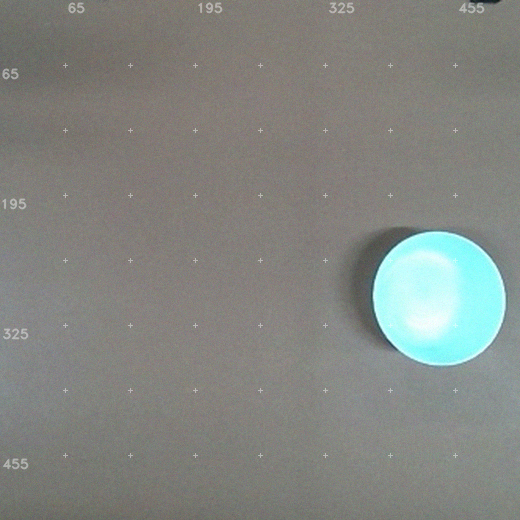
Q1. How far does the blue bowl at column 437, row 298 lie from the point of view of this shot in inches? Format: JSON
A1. {"value_in": 22.9}

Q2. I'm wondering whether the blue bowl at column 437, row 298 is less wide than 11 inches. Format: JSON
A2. {"value": true}

